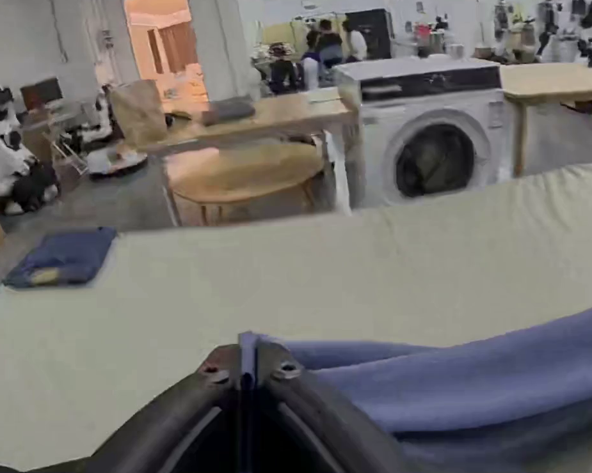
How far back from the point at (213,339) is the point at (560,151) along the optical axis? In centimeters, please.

188.6

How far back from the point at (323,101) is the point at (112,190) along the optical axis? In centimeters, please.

156.2

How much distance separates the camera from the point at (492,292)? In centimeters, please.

58.9

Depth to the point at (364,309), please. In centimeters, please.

61.3

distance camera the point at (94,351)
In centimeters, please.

55.7

